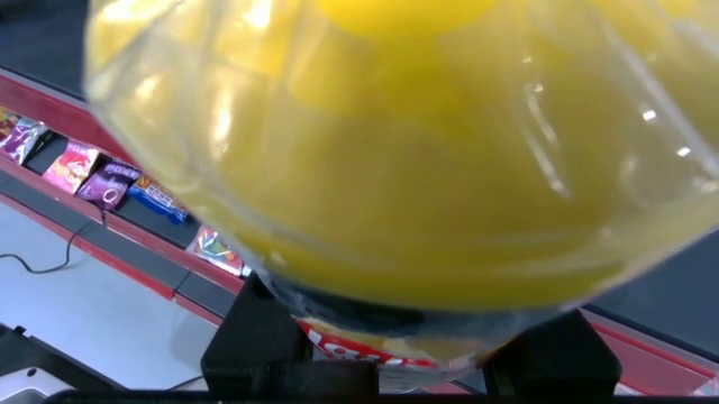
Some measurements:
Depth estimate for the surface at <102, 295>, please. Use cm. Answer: around 120.5 cm
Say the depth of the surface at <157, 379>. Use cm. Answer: around 107.5 cm
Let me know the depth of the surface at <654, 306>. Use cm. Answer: around 23.1 cm
